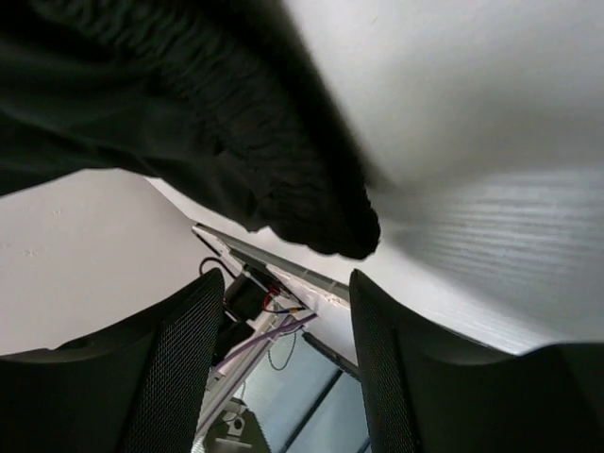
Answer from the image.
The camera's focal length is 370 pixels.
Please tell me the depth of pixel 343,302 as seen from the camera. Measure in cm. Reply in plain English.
Maybe 30 cm.
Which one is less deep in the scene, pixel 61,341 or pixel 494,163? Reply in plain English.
Pixel 494,163 is the nearer one.
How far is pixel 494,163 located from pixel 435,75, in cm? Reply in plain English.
That's roughly 2 cm.
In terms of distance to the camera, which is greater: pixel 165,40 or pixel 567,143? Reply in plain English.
That's pixel 165,40.
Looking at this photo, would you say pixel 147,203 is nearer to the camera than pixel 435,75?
No
